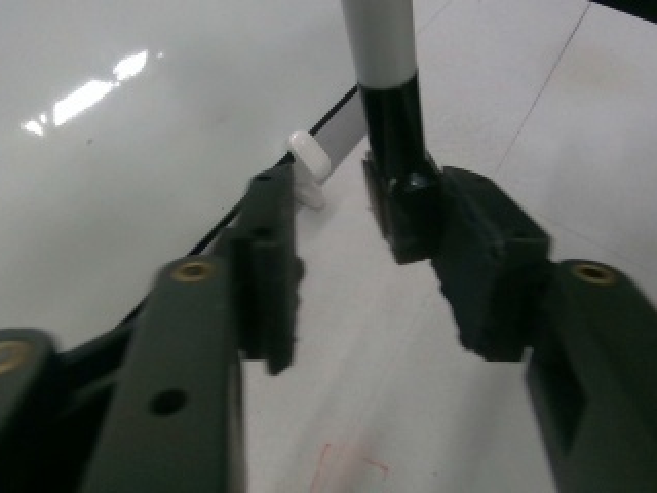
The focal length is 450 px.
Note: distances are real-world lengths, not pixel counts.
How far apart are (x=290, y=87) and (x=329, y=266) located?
8.2 cm

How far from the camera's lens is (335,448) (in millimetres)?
161

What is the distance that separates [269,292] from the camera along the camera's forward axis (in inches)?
3.33

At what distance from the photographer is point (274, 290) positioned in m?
0.084

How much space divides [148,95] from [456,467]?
0.174 meters

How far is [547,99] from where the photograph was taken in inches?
11.40

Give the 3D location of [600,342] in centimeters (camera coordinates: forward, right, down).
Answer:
(6.3, 3.9, 1.4)

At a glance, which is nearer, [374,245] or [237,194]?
[237,194]

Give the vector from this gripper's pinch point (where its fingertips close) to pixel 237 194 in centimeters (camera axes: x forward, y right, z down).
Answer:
(7.0, -4.3, -1.6)

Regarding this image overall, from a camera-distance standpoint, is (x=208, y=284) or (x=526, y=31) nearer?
(x=208, y=284)

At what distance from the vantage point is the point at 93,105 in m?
0.148

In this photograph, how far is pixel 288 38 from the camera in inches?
7.92

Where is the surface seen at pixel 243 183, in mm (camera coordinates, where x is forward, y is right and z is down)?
(179, -34, -25)

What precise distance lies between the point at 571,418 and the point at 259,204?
0.231 feet

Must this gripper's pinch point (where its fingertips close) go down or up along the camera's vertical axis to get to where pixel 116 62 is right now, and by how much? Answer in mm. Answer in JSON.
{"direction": "up", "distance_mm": 59}

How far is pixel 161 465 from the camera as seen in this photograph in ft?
0.157

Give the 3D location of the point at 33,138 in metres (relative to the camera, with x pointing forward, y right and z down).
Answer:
(0.136, -0.089, -0.033)

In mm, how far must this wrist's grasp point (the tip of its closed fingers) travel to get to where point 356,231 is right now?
108

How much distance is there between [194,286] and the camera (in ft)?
0.250

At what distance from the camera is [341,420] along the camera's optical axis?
0.166 meters

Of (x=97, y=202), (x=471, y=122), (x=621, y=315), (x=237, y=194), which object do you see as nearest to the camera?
(x=621, y=315)

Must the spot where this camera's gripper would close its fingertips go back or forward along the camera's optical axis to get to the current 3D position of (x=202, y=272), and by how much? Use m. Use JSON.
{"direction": "back", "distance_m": 0.027}

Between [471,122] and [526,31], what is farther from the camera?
[526,31]

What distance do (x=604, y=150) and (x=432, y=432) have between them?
0.682ft

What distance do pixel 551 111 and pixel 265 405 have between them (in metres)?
0.250

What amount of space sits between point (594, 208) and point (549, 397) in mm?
201

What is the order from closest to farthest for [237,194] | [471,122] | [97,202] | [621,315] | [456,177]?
[621,315]
[456,177]
[97,202]
[237,194]
[471,122]
